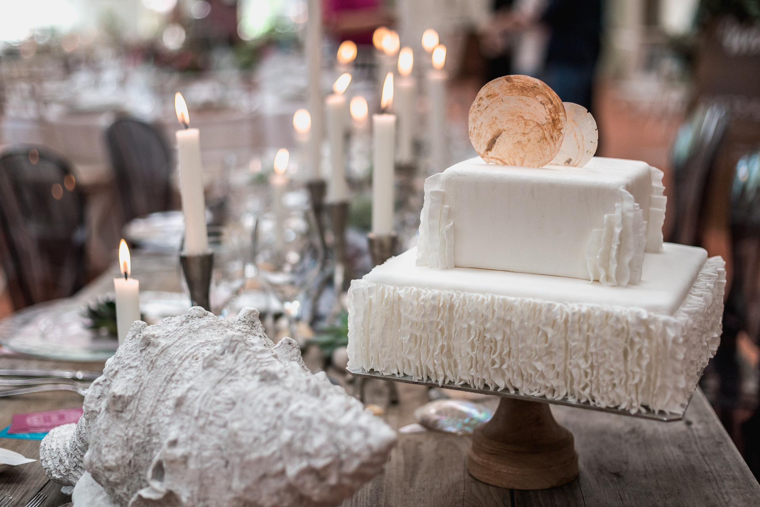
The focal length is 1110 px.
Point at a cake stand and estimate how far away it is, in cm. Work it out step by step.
Pixel: (523, 438)
Edge pixels: (346, 368), (678, 420)
Apparent span = sqrt((678 - 346)^2 + (420 - 368)^2) = 336 px
Actual span: about 32.1 cm
Depth = focal length * actual span / apparent span = 1110 * 32.1 / 336 = 106.0 cm
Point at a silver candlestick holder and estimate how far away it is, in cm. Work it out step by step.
Pixel: (379, 257)
Edge pixels: (364, 401), (382, 234)
Apparent span = sqrt((382 - 364)^2 + (401 - 234)^2) = 168 px
Actual span: about 18.0 cm
Depth = focal length * actual span / apparent span = 1110 * 18.0 / 168 = 118.9 cm
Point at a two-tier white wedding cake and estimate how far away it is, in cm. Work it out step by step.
Pixel: (542, 277)
Edge pixels: (357, 280), (722, 304)
Apparent span = sqrt((722 - 357)^2 + (304 - 280)^2) = 366 px
Actual span: about 32.3 cm
Depth = focal length * actual span / apparent span = 1110 * 32.3 / 366 = 98.0 cm
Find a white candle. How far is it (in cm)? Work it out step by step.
Pixel: (383, 163)
Edge pixels: (381, 233), (389, 74)
Apparent span = sqrt((389 - 381)^2 + (233 - 74)^2) = 159 px
Actual span: about 17.2 cm
Depth = focal length * actual span / apparent span = 1110 * 17.2 / 159 = 120.1 cm
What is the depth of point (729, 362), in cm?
168.1
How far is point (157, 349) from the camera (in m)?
0.911
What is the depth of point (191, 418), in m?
0.863
